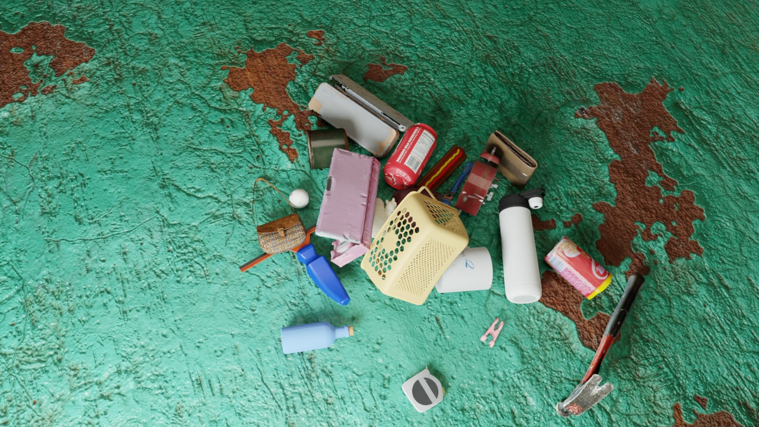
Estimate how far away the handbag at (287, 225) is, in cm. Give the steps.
Edge pixels: (261, 177), (276, 254)
Physical size across the view ≈ 15.7 cm
Apparent size = √((276 - 261)² + (254 - 177)²) = 78 px
Focal length ≈ 540 px
Depth = focal length · physical size / apparent size = 540 · 15.7 / 78 = 108.7 cm
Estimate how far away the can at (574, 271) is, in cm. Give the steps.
Edge pixels: (553, 247), (603, 290)
Physical size across the view ≈ 13.2 cm
Apparent size = √((603 - 553)² + (290 - 247)²) = 66 px
Depth = focal length · physical size / apparent size = 540 · 13.2 / 66 = 108.0 cm
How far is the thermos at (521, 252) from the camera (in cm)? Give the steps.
Edge pixels: (522, 192), (521, 303)
Physical size across the view ≈ 22.5 cm
Apparent size = √((522 - 521)² + (303 - 192)²) = 111 px
Depth = focal length · physical size / apparent size = 540 · 22.5 / 111 = 109.5 cm
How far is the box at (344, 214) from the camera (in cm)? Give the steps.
Edge pixels: (360, 154), (339, 267)
Physical size across the view ≈ 22.3 cm
Apparent size = √((360 - 339)² + (267 - 154)²) = 115 px
Depth = focal length · physical size / apparent size = 540 · 22.3 / 115 = 104.7 cm
